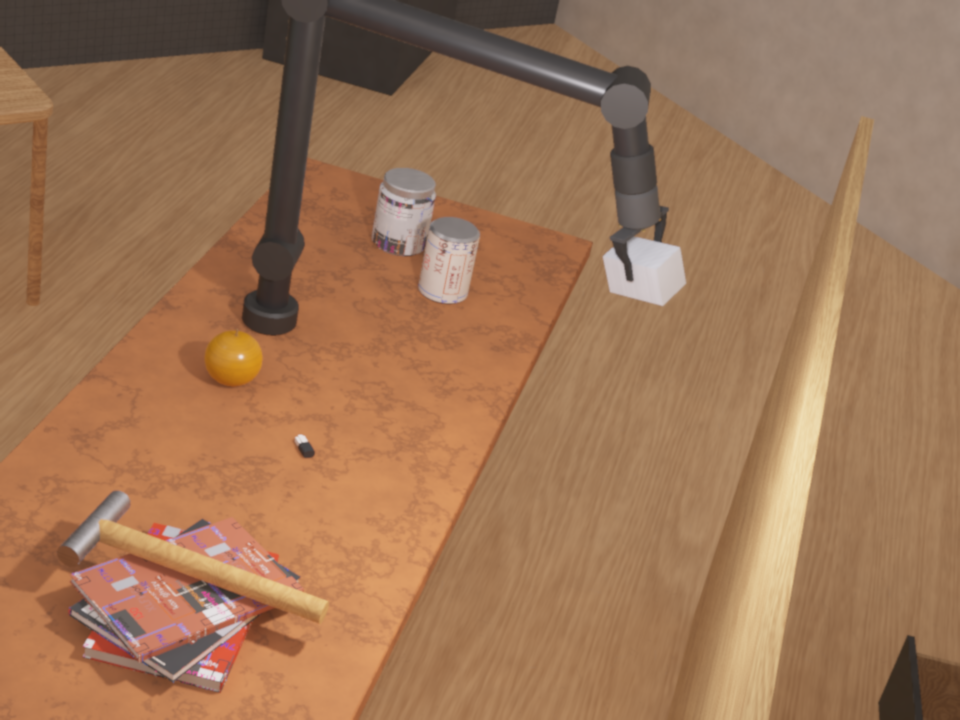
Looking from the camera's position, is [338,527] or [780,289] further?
[780,289]

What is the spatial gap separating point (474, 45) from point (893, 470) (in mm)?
1862

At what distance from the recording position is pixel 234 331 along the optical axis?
6.831 feet

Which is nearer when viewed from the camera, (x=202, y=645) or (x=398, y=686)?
(x=202, y=645)

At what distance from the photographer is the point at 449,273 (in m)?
2.34

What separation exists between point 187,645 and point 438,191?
2664 millimetres

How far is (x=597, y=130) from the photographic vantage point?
472.7 centimetres

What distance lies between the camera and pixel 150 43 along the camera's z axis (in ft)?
14.93

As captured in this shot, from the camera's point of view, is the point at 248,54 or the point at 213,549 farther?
the point at 248,54

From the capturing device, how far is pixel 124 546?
1719 millimetres

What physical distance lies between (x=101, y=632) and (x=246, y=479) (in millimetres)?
334

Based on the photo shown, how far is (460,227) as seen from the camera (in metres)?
2.35

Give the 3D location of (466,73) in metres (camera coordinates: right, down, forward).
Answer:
(-0.041, -0.871, 4.909)

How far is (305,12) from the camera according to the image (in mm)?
1969

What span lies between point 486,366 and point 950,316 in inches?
88.15

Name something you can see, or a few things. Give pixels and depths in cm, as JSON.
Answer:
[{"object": "can", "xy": [448, 260], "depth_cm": 232.8}, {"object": "hammer", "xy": [181, 560], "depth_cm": 170.7}]

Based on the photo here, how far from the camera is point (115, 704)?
1597 millimetres

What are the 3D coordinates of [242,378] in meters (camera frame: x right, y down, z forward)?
(-0.304, 0.024, 2.066)
